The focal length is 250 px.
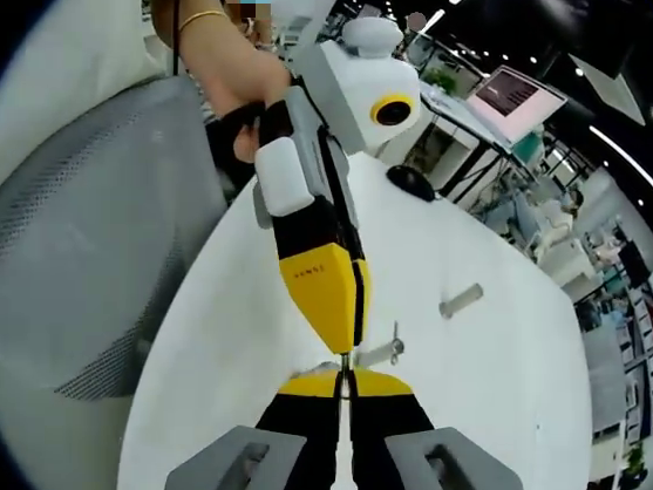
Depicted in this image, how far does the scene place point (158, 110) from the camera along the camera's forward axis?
0.152m

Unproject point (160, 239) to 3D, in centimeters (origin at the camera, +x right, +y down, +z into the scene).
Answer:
(-15.9, -0.8, 19.9)

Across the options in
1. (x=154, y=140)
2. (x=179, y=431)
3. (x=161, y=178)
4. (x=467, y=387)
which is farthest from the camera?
(x=467, y=387)

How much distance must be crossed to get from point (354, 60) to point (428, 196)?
1.307ft

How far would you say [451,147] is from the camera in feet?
6.513

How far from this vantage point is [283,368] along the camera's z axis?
19.4 cm

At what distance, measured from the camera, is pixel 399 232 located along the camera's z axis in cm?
36.7

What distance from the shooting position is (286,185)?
0.095m

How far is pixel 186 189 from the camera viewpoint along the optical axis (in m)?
0.217

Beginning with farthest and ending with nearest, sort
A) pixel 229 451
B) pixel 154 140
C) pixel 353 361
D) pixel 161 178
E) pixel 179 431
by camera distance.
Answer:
1. pixel 353 361
2. pixel 161 178
3. pixel 154 140
4. pixel 179 431
5. pixel 229 451

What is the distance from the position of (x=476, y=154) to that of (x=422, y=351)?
71.2 cm

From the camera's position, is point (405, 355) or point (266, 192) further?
point (405, 355)

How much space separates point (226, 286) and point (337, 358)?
4.90 inches

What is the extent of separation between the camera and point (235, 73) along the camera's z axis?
129mm

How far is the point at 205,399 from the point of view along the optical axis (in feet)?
0.502

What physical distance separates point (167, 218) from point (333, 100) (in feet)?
0.601

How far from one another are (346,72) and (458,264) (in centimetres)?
37.5

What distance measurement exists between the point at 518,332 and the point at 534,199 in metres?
2.030

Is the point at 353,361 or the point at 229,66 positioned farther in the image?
the point at 353,361

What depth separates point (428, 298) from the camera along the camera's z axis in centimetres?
31.0

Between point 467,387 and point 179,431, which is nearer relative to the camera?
point 179,431

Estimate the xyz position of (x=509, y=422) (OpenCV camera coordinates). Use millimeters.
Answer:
(275, 265, 224)

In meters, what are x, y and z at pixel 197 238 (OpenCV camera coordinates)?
(-0.141, -0.009, 0.246)
